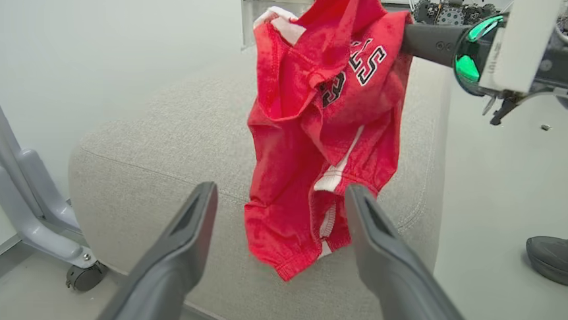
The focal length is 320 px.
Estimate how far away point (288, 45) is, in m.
0.251
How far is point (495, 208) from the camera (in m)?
0.860
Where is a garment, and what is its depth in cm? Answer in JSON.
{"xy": [331, 59], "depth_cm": 23.0}
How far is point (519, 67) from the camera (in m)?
0.171
